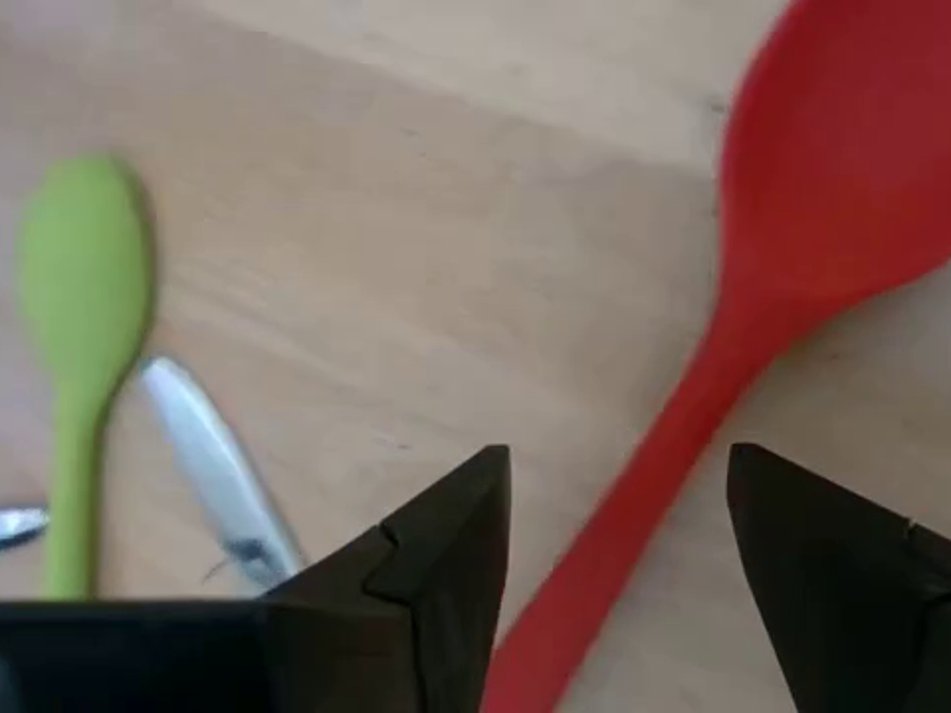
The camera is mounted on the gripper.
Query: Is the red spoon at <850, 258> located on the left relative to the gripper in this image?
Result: No.
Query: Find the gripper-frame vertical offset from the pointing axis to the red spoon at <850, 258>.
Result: 3.4 cm up.
